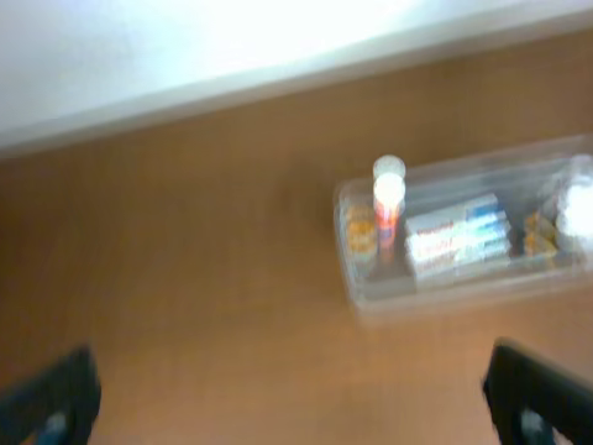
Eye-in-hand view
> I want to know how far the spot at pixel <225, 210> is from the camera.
That's 61.3 cm.
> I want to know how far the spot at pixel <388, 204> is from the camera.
That's 44.1 cm.
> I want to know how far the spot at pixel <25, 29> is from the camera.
That's 54.3 cm.
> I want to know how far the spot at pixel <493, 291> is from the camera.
That's 51.5 cm.
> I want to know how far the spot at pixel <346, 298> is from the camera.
That's 53.6 cm.
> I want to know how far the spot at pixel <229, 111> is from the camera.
That's 69.1 cm.
